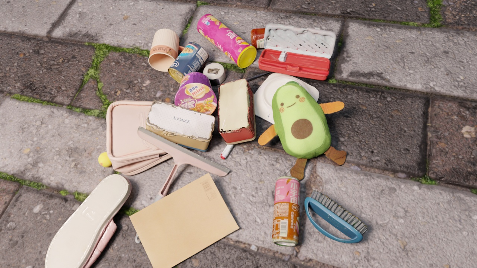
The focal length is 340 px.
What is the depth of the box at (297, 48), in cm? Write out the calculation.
Edge pixels: (263, 42), (333, 53)
True size parallel to the image plane ≈ 19.8 cm
Size in the image = √((333 - 263)² + (53 - 42)²) = 71 px
Depth = focal length × true size / size in the image = 340 × 19.8 / 71 = 94.8 cm
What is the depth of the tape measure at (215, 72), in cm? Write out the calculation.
Edge pixels: (202, 72), (225, 72)
True size parallel to the image plane ≈ 6.7 cm
Size in the image = 225 - 202 = 23 px
Depth = focal length × true size / size in the image = 340 × 6.7 / 23 = 99.0 cm
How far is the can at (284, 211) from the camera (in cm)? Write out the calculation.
Edge pixels: (287, 176), (285, 245)
True size parallel to the image plane ≈ 15.7 cm
Size in the image = √((287 - 285)² + (245 - 176)²) = 69 px
Depth = focal length × true size / size in the image = 340 × 15.7 / 69 = 77.4 cm
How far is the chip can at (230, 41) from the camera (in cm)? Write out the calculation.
Edge pixels: (200, 18), (252, 62)
True size parallel to the image plane ≈ 20.9 cm
Size in the image = √((252 - 200)² + (62 - 18)²) = 68 px
Depth = focal length × true size / size in the image = 340 × 20.9 / 68 = 104.5 cm
